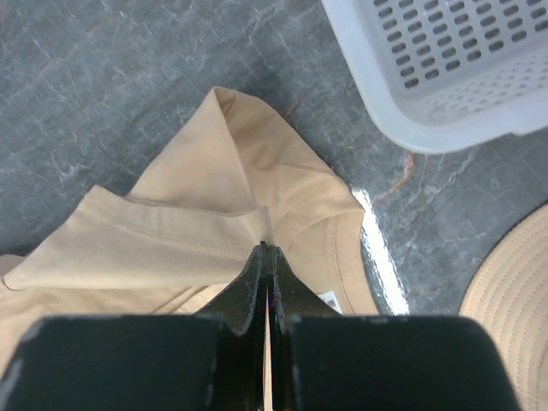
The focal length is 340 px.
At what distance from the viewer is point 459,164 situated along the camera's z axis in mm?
267

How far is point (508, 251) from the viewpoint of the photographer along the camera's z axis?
0.871 feet

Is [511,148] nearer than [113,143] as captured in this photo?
Yes

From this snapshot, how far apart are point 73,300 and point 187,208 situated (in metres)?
0.17

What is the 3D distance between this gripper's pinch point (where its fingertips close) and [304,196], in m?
0.14

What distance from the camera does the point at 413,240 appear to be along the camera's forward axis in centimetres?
28.1

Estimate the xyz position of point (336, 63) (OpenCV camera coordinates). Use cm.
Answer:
(5.2, -11.6, 27.1)

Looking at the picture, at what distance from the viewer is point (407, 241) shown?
0.28 metres

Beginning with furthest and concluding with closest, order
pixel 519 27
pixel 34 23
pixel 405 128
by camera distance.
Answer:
pixel 34 23 → pixel 519 27 → pixel 405 128

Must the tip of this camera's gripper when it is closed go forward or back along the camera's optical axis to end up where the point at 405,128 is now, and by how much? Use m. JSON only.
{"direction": "forward", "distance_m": 0.022}

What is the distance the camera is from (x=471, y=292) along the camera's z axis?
27.7cm

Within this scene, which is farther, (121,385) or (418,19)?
(418,19)

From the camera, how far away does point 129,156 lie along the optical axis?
310 mm

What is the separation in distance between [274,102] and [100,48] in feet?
0.55

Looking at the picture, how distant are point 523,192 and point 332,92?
0.17 metres

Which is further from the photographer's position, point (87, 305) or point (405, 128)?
point (87, 305)

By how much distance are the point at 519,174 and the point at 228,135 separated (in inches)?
9.01

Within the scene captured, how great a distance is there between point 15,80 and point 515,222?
1.517 ft

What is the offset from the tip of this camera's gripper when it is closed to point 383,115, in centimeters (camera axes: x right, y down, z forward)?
(5.9, -6.8, 2.3)

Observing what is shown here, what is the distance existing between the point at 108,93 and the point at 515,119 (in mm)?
311

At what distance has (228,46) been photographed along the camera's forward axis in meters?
0.28

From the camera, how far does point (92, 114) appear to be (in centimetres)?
30.9

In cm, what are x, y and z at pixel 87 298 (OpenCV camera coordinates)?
(-17.7, 8.9, 31.9)

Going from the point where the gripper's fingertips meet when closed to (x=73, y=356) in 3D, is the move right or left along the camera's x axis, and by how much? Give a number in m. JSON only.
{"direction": "left", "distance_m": 0.017}

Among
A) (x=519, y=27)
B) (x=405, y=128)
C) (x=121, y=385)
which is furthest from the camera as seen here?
(x=519, y=27)

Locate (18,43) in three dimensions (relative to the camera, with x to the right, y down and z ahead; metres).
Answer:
(-0.238, -0.152, 0.311)

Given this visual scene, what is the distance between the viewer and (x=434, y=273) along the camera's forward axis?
0.926 feet
